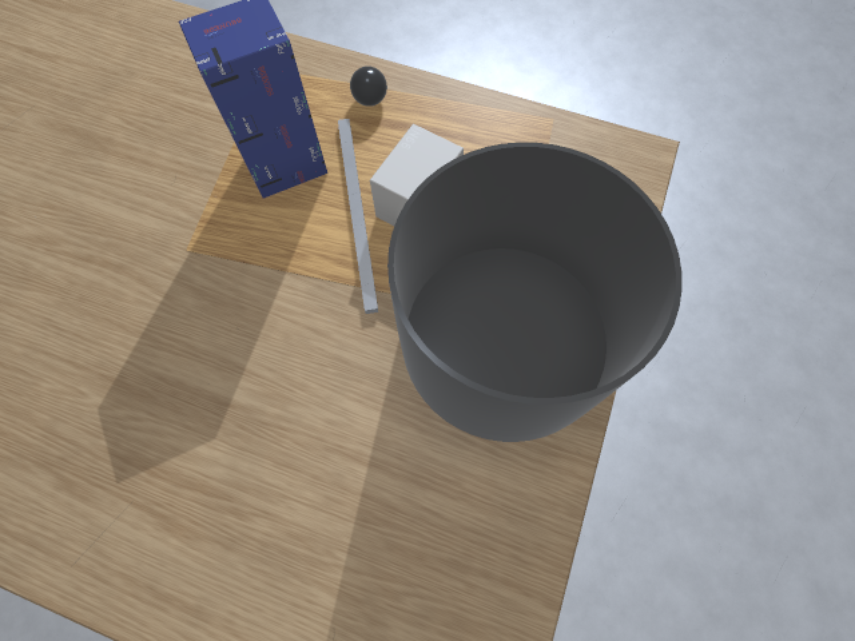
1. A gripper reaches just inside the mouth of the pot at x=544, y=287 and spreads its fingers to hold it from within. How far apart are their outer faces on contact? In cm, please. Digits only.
19
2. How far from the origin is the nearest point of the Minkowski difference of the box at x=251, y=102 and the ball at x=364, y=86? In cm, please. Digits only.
6
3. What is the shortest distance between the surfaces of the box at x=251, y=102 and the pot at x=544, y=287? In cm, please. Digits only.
16
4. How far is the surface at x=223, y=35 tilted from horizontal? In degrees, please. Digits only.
0
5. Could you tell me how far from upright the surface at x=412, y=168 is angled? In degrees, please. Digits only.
90
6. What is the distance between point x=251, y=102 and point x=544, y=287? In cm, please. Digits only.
30
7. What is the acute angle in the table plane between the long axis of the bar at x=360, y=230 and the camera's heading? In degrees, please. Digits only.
9
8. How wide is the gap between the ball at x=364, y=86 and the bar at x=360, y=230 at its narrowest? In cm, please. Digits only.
2
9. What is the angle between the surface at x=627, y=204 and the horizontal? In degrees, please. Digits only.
90
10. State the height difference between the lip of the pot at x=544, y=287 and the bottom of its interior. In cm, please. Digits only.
15
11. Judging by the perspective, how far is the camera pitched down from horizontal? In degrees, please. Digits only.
69
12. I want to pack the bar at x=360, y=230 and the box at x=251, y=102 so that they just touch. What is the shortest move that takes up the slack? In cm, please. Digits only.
2
